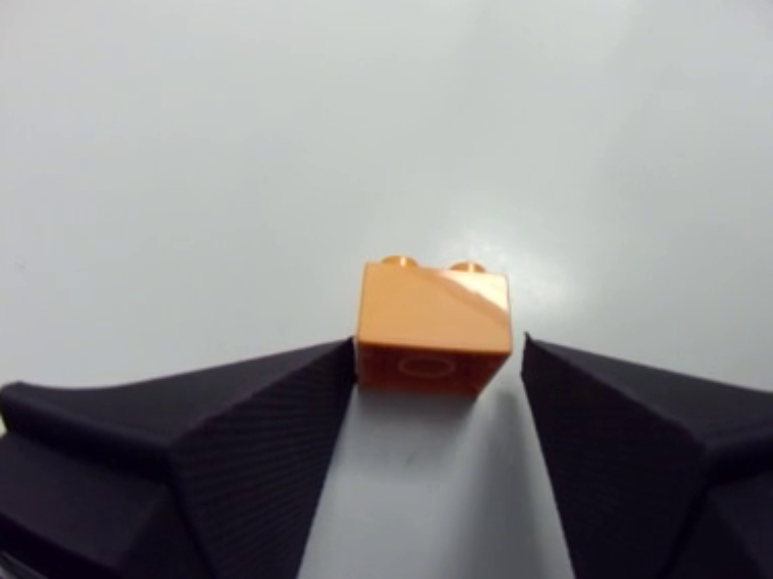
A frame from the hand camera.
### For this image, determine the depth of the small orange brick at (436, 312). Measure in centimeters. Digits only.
11.6

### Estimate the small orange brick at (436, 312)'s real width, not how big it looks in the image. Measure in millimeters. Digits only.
39

